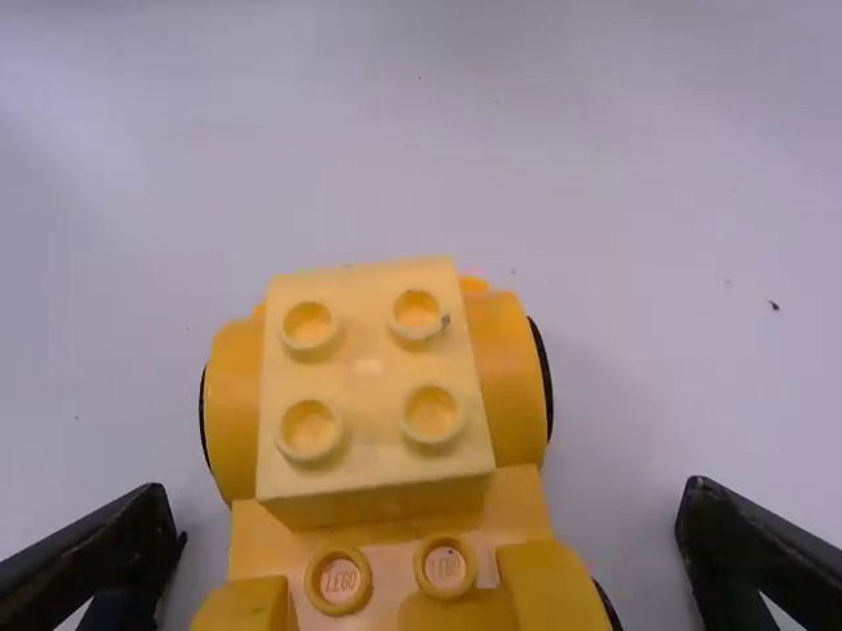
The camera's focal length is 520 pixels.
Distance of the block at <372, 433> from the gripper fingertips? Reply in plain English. The distance from the fingertips to the block at <372, 433> is 3.3 cm.
